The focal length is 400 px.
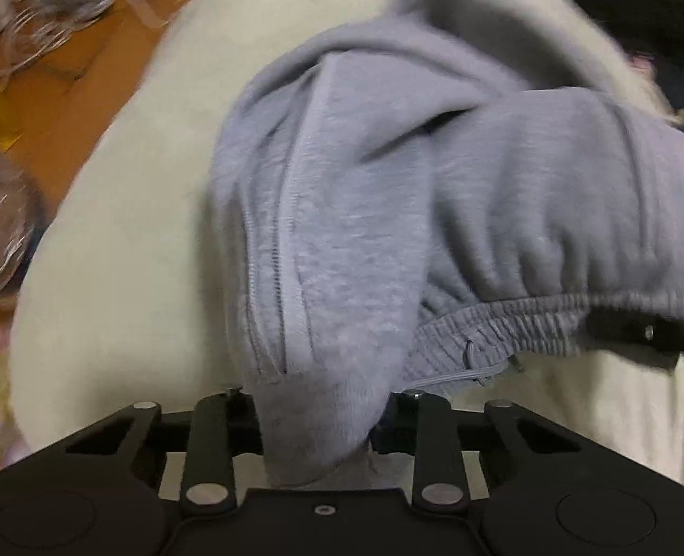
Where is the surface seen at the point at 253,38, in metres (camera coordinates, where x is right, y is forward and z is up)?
(-0.064, 0.255, 0.180)

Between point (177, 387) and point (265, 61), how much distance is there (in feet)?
0.748

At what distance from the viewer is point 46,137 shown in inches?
24.33

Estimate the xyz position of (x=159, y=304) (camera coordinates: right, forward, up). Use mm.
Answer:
(-106, 214, -15)

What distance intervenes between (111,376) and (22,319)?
0.235ft

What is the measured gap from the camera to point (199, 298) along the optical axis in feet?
0.729

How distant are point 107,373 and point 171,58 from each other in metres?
0.220

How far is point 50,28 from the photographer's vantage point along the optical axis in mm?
620

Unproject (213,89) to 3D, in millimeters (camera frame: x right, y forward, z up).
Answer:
(-86, 241, 129)

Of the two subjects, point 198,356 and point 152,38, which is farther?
point 152,38

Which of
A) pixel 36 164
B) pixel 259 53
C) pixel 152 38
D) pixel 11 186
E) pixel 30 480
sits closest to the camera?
pixel 30 480

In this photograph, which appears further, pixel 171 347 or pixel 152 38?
pixel 152 38

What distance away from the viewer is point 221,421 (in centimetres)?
8.8

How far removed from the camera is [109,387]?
0.645 feet

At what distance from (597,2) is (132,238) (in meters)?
0.758

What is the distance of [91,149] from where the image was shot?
0.652 meters

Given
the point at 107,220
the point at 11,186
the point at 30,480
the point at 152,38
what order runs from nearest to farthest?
the point at 30,480, the point at 107,220, the point at 11,186, the point at 152,38

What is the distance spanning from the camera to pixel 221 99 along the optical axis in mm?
241

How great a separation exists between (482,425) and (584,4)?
0.740m

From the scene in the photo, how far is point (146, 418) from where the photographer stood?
3.34 inches

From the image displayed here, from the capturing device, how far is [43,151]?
0.615m

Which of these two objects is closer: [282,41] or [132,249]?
[132,249]

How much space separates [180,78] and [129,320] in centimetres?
16.6
